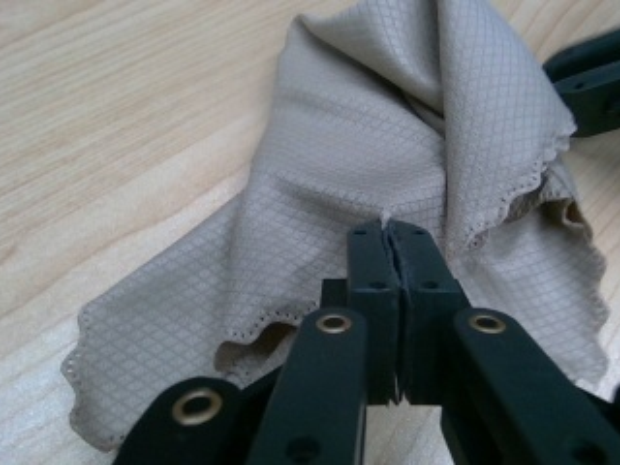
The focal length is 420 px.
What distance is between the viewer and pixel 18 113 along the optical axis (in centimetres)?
15.1

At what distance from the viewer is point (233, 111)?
0.158 meters

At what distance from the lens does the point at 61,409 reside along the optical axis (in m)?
0.105

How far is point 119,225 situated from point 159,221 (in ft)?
0.039

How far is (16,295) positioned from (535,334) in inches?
5.47

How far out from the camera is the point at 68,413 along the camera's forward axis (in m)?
0.101

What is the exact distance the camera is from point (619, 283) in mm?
131

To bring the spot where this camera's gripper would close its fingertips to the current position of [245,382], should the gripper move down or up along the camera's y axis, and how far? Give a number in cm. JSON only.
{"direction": "down", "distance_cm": 2.6}

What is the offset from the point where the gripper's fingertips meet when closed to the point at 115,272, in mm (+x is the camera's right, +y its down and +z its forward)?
(-74, 4, 12)

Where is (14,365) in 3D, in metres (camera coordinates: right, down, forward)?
(-0.074, 0.033, 0.111)

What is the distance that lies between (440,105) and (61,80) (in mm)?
136

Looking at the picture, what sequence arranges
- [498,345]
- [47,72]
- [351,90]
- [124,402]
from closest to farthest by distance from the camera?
[498,345] < [124,402] < [351,90] < [47,72]

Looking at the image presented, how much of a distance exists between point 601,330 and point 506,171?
62 millimetres

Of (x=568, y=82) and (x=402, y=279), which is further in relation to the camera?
(x=568, y=82)

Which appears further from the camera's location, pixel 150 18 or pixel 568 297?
pixel 150 18

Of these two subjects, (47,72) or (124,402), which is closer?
(124,402)

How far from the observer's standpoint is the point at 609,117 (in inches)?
5.57

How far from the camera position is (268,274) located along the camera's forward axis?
0.099 metres

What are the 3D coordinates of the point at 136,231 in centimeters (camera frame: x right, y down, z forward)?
(-5.2, 0.0, 13.1)

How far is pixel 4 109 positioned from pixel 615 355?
0.694 ft

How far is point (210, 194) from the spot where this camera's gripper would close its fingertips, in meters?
0.061

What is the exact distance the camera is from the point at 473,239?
0.321 ft

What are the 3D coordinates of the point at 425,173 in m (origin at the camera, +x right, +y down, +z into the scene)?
(0.030, -0.015, 0.105)

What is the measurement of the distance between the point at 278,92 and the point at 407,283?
98 mm

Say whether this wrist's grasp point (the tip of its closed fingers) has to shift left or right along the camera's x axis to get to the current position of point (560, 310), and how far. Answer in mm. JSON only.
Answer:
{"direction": "right", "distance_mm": 50}

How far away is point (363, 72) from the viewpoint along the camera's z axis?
14.0cm

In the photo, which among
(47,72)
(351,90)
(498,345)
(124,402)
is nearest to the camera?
(498,345)
